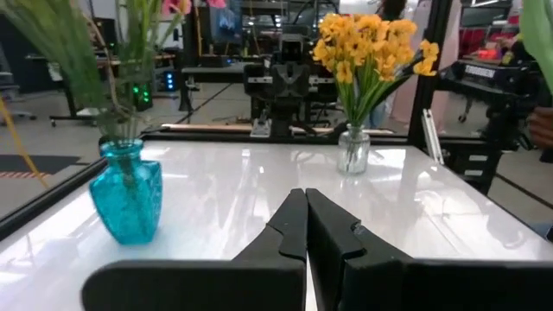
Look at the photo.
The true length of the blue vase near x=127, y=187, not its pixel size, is 13 cm.
